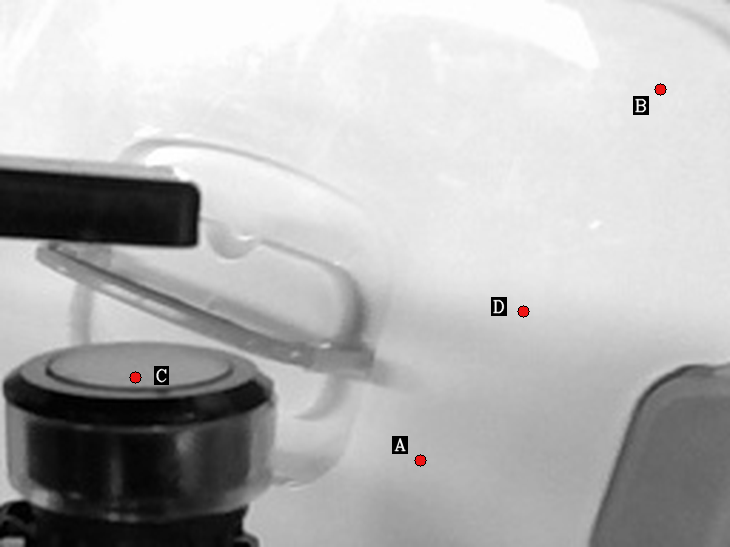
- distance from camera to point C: 5 inches
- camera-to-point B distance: 11 inches
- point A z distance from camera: 12 inches
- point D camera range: 12 inches
